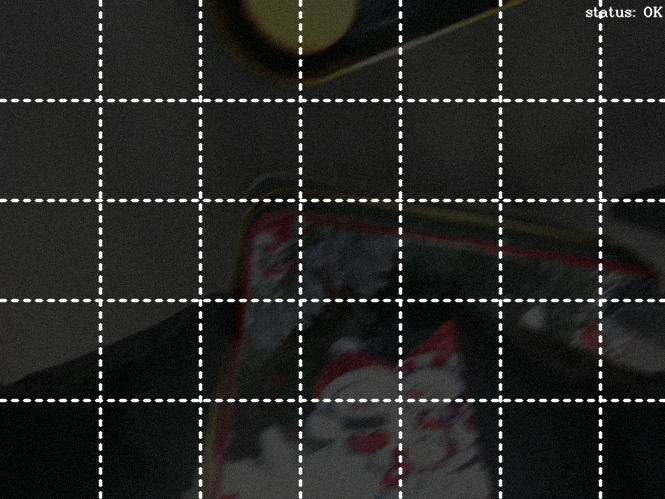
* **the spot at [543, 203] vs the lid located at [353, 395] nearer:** lid located at [353, 395]
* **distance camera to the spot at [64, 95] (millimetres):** 158
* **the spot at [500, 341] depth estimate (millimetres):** 104
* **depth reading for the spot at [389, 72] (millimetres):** 180
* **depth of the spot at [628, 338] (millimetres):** 170
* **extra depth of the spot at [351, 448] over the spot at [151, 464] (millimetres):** 81
